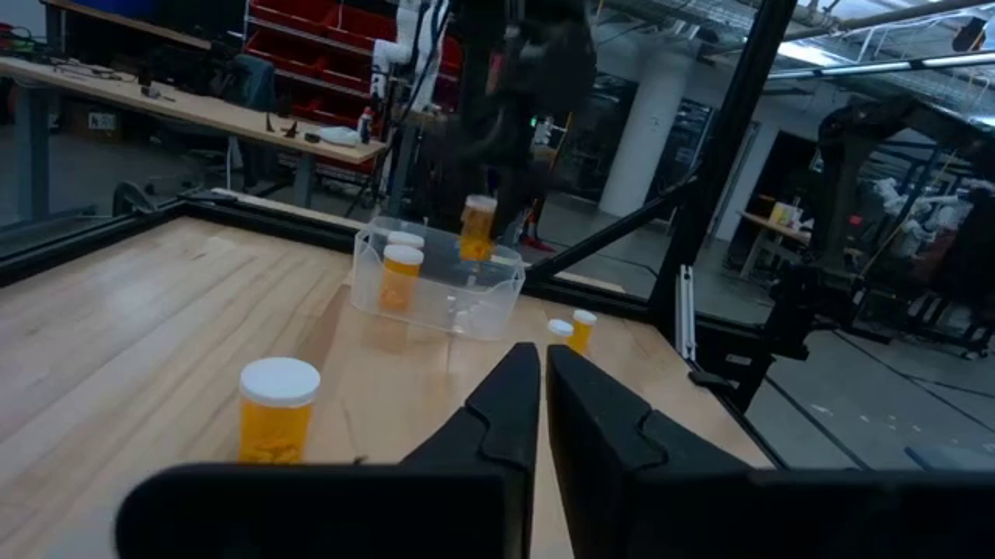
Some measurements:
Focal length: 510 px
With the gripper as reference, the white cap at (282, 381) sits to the left.
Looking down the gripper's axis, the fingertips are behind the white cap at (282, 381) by 16.0 cm.
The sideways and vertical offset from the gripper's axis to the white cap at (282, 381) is 13.9 cm to the left and 9.7 cm down.
